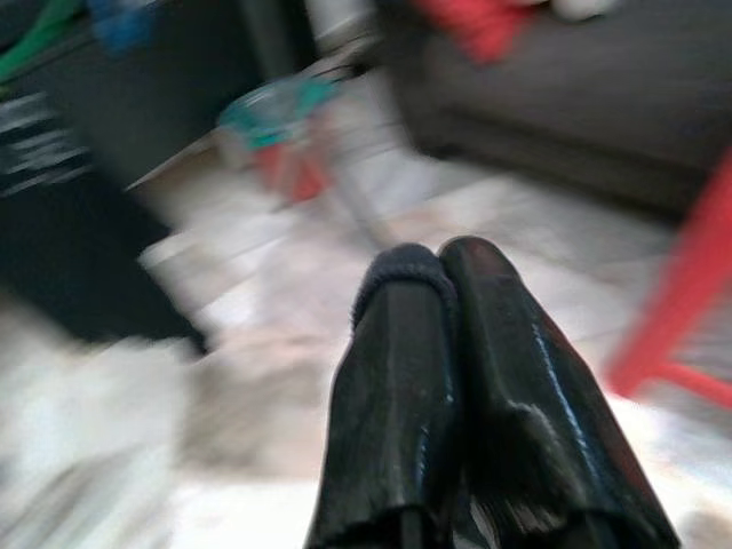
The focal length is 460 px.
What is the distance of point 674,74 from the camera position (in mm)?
843

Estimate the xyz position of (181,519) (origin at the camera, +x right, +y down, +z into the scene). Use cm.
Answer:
(-34.0, 46.0, 84.0)

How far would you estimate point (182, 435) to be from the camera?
0.946m

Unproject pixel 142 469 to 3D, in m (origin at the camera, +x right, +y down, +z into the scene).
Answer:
(-0.447, 0.400, 0.913)

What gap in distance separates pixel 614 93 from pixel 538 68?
0.156 m

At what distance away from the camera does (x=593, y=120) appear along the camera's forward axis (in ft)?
2.974

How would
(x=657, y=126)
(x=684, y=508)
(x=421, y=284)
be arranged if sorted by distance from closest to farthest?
(x=421, y=284)
(x=684, y=508)
(x=657, y=126)

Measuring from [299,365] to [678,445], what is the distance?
2.375 ft

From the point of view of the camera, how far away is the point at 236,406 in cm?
96.5

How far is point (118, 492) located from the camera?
0.893m

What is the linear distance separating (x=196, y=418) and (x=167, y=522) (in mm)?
196

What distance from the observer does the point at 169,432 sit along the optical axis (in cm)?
95.6

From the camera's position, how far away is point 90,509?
2.894ft

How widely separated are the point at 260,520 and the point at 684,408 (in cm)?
78.7

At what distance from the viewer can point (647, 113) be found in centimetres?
86.3

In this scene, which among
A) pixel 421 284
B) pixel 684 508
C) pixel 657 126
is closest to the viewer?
pixel 421 284

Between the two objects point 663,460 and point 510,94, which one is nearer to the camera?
point 663,460

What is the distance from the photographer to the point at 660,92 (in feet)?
2.787

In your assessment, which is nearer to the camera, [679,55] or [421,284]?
[421,284]

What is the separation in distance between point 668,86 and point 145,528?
4.123 feet

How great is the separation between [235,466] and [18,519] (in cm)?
43.8

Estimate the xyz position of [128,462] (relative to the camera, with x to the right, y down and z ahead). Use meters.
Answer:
(-0.483, 0.394, 0.930)
